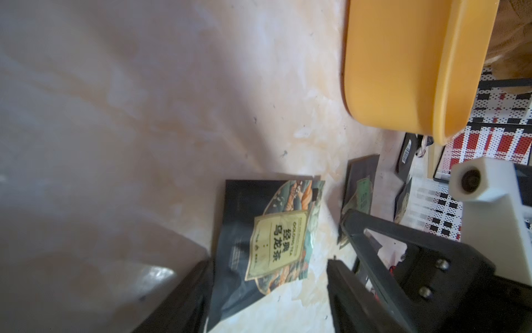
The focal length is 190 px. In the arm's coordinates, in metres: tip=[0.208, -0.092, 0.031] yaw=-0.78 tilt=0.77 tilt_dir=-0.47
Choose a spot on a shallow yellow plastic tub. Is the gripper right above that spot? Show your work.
Shallow yellow plastic tub: pixel (416, 46)
Where the gripper would land: (246, 250)
Offset right in the picture ≈ 0.081 m
Offset up in the picture ≈ 0.104 m
Picture right, in the arm's axes = (cos(yaw), sin(yaw)) = (cos(-0.78), sin(-0.78)) = (0.711, -0.703)
Picture up, in the arm's axes = (-sin(yaw), cos(yaw)) = (0.703, 0.711)
Move = offset right * picture right + offset up * picture up = 0.081 * (0.711, -0.703) + 0.104 * (0.703, 0.711) = (0.131, 0.017) m
New position = tip + move = (0.208, -0.092) + (0.131, 0.017) = (0.339, -0.075) m
Length of the move = sqrt(0.131^2 + 0.017^2) = 0.132 m
Lined up (within 0.02 m)? 0.132 >= 0.02, so no
